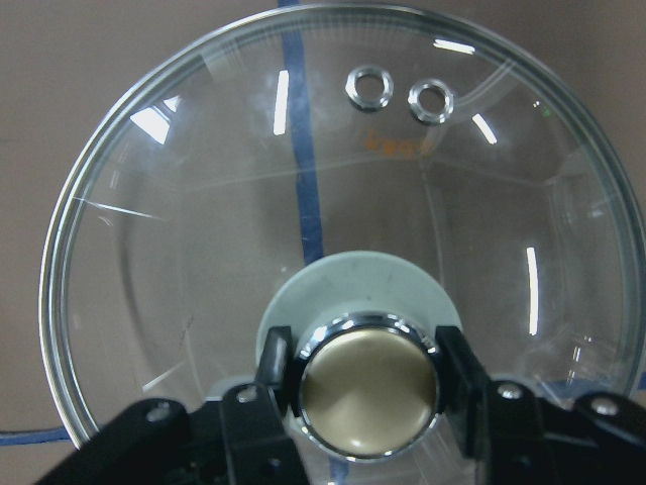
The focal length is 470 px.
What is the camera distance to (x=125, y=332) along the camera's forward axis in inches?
9.98

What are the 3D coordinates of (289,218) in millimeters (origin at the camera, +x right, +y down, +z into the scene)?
(-22, -12, 251)

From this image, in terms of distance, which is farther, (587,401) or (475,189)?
(475,189)

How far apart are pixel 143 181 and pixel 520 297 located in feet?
0.672

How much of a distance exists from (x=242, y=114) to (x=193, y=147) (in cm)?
3.1

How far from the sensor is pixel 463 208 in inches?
9.78

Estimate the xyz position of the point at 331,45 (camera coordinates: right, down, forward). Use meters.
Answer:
(0.000, -0.096, 0.233)

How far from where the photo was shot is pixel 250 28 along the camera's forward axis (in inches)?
7.33

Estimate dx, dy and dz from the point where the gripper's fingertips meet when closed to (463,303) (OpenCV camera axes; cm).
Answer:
(5.8, -0.5, 9.0)

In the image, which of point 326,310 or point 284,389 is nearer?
point 284,389

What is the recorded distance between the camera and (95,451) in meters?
0.092

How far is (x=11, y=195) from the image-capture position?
0.246 m

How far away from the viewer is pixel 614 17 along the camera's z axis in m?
0.236

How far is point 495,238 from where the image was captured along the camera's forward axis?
0.248 m

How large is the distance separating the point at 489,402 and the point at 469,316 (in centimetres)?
14.9

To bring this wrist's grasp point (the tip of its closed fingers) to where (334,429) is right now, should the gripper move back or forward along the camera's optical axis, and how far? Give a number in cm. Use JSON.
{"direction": "back", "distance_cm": 2.7}

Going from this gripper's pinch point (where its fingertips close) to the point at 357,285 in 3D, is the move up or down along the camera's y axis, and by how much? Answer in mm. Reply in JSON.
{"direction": "up", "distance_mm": 24}

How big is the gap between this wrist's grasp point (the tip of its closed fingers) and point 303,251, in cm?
10.2

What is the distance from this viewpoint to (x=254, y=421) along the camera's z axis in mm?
100

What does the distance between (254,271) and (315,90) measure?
0.326 ft

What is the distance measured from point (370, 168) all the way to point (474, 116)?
58 mm

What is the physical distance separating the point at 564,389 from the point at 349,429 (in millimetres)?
148

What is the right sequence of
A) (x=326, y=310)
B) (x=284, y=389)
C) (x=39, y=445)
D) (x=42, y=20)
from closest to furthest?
(x=284, y=389) < (x=326, y=310) < (x=42, y=20) < (x=39, y=445)

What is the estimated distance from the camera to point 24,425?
26.5 cm

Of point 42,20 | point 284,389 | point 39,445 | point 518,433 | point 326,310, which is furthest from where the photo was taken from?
point 39,445

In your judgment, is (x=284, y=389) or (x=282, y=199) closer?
(x=284, y=389)

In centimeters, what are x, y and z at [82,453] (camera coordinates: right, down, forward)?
(-4.8, 4.1, 9.1)
